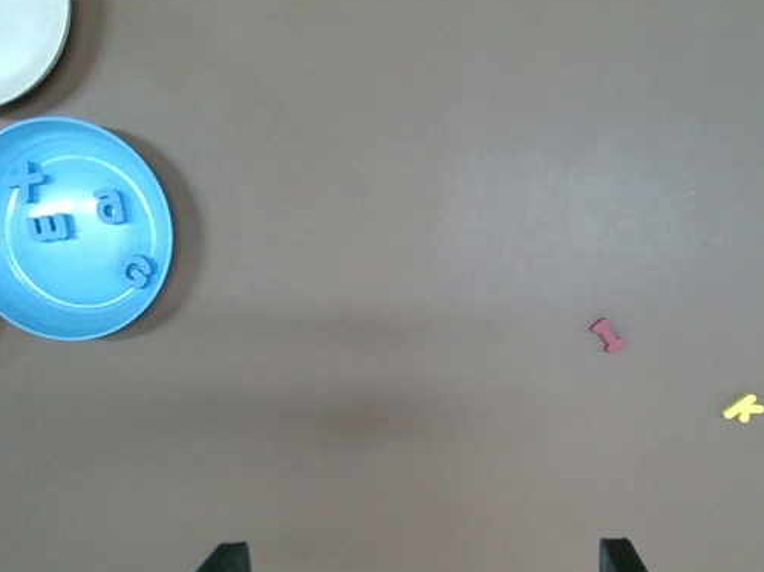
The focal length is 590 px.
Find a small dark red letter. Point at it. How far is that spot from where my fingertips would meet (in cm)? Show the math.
Where the fingertips would meet: pixel (427, 549), depth: about 16.4 cm
Small dark red letter: pixel (607, 335), depth: about 55.3 cm
Ahead = object depth - fingertip depth = 55.3 - 16.4 = 38.9 cm
Right of the fingertips: about 14.2 cm
Down from the fingertips: about -5.8 cm
Straight-line distance = sqrt(ahead^2 + right^2 + down^2) = sqrt(38.9^2 + 14.2^2 + (-5.8)^2) = 41.8 cm
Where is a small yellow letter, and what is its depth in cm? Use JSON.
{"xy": [743, 410], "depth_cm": 56.1}
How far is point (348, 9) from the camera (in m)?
0.516
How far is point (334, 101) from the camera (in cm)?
52.8
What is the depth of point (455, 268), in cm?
54.9
